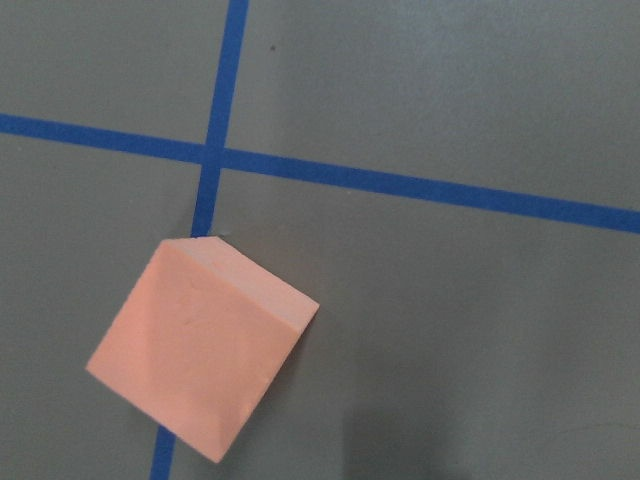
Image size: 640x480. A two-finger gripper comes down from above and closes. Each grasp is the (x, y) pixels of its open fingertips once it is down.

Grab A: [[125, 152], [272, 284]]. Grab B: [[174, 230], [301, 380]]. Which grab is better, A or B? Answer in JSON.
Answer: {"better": "B", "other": "finger_hits_object"}

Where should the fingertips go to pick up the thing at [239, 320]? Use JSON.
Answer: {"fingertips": [[146, 262], [297, 391]]}

